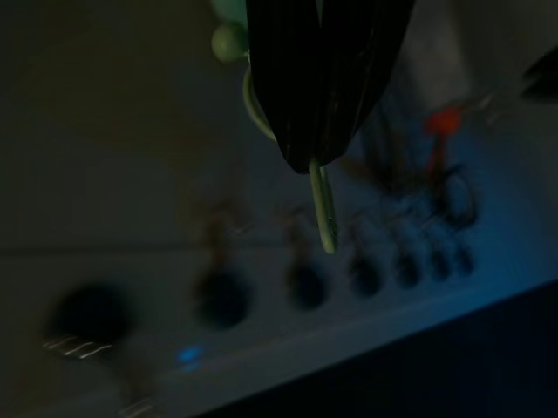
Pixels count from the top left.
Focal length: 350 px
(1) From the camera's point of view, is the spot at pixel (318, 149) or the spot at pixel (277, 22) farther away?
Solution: The spot at pixel (318, 149).
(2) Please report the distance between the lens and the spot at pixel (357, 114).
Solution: 8.0cm.
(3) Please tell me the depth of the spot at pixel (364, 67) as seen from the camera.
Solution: 7.0cm.
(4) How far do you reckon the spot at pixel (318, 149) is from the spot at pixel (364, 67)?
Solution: 2.5cm.
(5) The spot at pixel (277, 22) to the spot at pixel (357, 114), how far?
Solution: 2.8cm.
